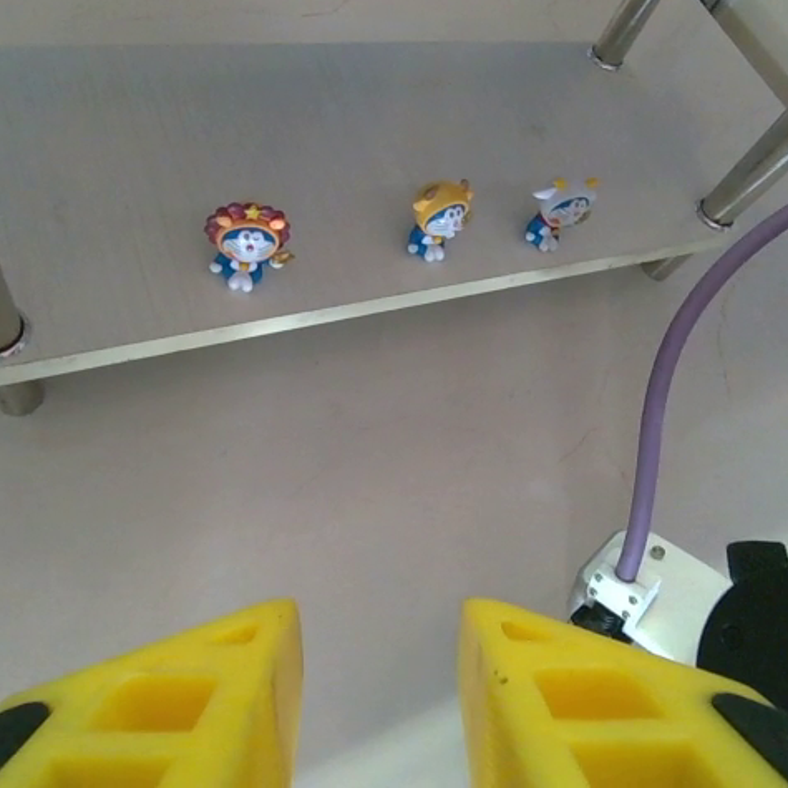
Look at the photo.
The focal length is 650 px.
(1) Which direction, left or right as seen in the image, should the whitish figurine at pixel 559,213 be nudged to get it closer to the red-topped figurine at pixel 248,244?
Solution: left
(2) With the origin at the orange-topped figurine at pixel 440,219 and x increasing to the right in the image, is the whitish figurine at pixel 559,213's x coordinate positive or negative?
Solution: positive
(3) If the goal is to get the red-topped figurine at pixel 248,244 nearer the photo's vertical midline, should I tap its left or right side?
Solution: left
